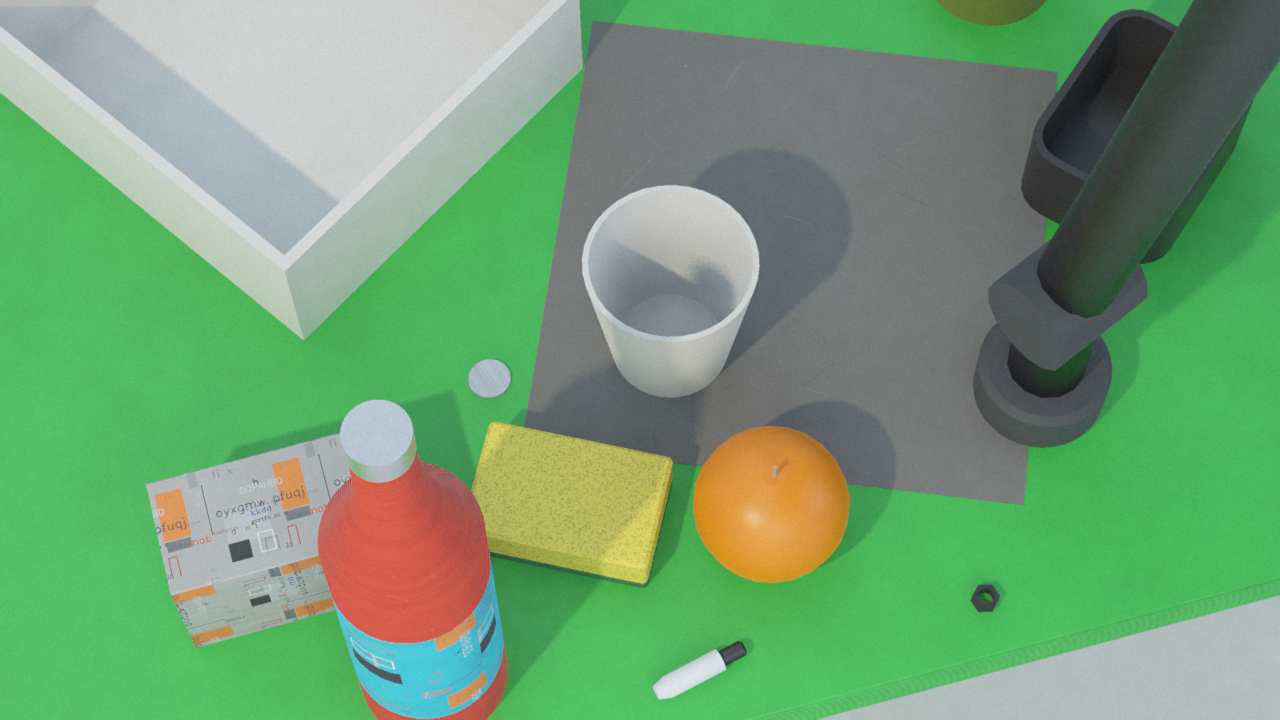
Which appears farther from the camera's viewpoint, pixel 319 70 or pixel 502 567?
pixel 319 70

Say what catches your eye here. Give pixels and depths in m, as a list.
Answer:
- box [248, 539]: 1.295 m
- sponge [572, 503]: 1.354 m

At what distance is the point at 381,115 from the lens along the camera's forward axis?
148.9cm

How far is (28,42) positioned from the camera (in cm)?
149.2

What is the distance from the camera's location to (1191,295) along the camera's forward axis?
1438 millimetres

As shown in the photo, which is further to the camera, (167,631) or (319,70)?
(319,70)

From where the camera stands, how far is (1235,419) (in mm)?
1406

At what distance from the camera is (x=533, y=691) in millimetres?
1342

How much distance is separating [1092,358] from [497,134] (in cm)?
35.3

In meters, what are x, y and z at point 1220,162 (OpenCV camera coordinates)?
(0.320, -0.109, 1.444)

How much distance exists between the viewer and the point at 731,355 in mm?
1424

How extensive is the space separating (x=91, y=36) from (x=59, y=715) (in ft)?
1.341

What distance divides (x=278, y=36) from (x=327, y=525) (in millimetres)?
438

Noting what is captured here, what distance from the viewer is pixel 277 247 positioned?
4.764 ft

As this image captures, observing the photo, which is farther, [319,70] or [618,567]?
[319,70]

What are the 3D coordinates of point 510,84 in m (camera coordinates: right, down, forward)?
(-0.071, -0.151, 1.438)

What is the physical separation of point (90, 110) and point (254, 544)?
26.9 cm

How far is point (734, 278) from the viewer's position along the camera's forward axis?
138.3cm
